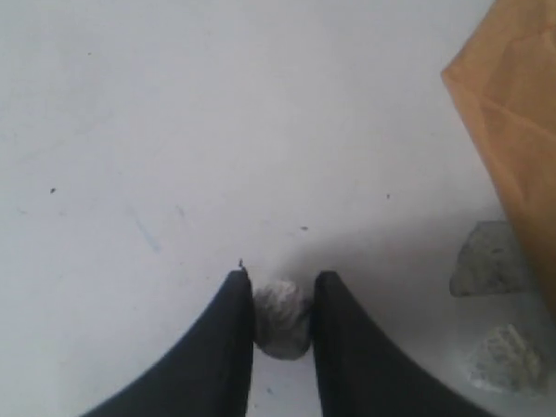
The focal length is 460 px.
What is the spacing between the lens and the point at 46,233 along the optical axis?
0.128m

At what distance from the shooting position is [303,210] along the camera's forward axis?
12.9cm

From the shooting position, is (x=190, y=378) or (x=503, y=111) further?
(x=503, y=111)

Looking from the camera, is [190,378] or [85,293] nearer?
[190,378]

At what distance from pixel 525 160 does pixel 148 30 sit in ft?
0.360

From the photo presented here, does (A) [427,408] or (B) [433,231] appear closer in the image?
(A) [427,408]

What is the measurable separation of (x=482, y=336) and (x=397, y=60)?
0.080 metres

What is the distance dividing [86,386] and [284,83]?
9.9 centimetres

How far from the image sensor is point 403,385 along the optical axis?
0.071 m

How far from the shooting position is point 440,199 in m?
0.129

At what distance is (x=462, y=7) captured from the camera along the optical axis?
0.135 meters

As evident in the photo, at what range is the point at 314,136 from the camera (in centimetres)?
13.1

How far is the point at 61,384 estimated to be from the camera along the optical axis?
0.125 metres

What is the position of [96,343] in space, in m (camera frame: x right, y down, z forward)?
(-0.048, 0.036, 0.125)

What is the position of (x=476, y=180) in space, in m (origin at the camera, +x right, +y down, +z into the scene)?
(0.056, -0.008, 0.130)

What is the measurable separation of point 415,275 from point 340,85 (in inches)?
2.28

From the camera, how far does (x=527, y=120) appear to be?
4.47 inches

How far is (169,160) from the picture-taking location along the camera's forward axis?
13.0 cm

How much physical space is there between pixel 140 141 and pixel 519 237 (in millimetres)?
107

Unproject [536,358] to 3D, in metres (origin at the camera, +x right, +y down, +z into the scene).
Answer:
(0.062, 0.036, 0.113)
